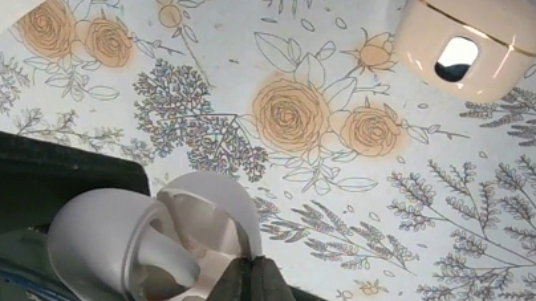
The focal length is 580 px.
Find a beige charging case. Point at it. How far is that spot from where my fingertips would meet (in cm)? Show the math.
Where the fingertips would meet: pixel (251, 269), depth ≈ 14.9 cm
Beige charging case: pixel (470, 39), depth ≈ 21.9 cm
Forward = object depth - fingertip depth = 21.9 - 14.9 = 7.0 cm
Right of the fingertips ≈ 8.3 cm
Down from the fingertips ≈ -7.9 cm
Distance = sqrt(forward^2 + right^2 + down^2) = sqrt(7.0^2 + 8.3^2 + (-7.9)^2) = 13.4 cm
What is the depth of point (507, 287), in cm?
29.6
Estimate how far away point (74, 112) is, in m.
0.341
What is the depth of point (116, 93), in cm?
32.3
